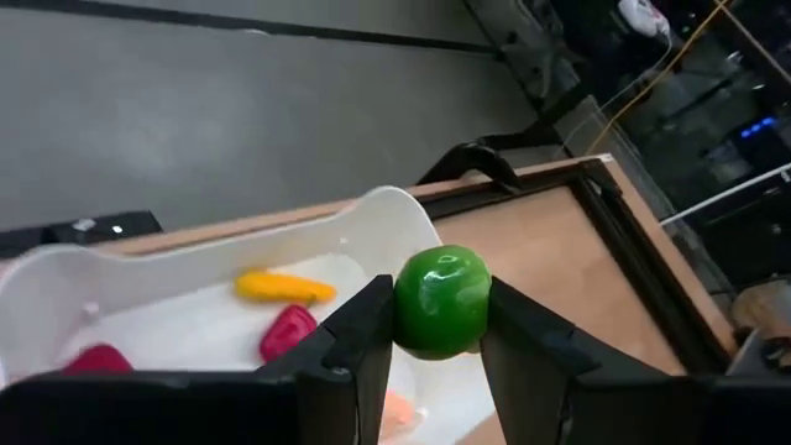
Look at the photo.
The true width of the small green round fruit is 2.2 centimetres.
The bin sits 22.8 centimetres from the camera.
The small green round fruit lies at roughly 9.2 centimetres from the camera.
